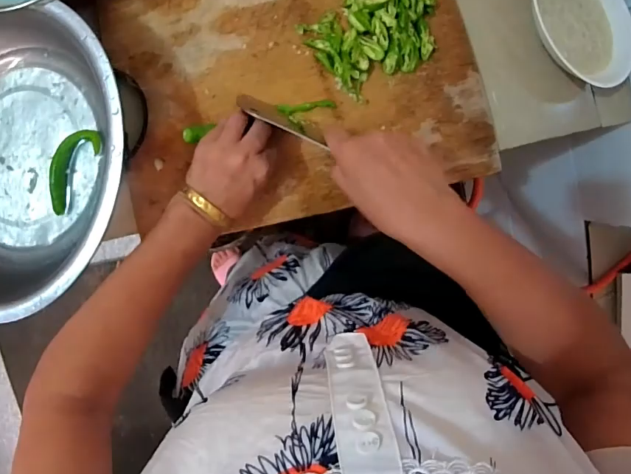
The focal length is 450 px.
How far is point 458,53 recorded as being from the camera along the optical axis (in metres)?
0.444

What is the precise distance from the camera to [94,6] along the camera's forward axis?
1.337 feet

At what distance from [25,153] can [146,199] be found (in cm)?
16.4

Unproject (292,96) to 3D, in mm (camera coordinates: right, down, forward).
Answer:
(-20, -141, 440)

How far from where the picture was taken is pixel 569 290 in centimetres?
28.9

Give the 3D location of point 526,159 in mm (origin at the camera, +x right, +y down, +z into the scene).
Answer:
(434, -143, 836)

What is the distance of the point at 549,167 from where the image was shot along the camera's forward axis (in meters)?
0.766

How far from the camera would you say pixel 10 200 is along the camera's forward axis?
1.418 feet

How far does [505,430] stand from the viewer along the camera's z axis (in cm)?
22.1

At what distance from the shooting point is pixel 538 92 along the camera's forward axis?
479 millimetres

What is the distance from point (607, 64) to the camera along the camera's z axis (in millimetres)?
454

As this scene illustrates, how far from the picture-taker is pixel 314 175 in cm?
45.2

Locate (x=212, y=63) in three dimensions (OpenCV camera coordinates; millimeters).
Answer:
(-100, -177, 428)

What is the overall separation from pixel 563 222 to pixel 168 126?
0.696 meters
